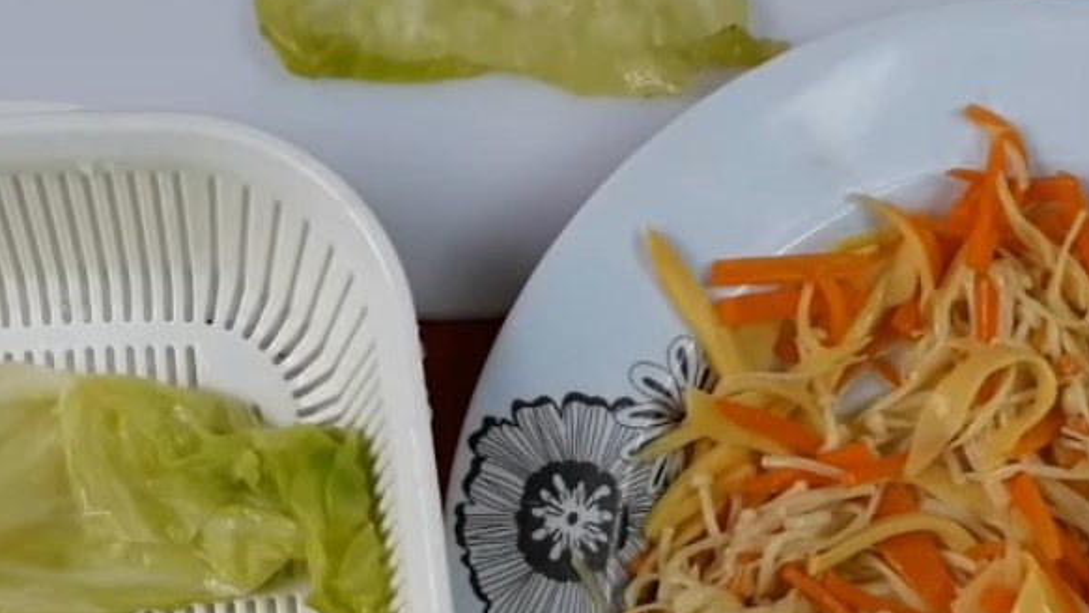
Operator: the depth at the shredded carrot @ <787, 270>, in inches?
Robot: 17.7 in, roughly.
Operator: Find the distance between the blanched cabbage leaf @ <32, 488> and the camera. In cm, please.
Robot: Depth: 44.1 cm.
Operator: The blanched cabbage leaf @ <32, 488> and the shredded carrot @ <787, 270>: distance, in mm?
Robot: Close to 154 mm.
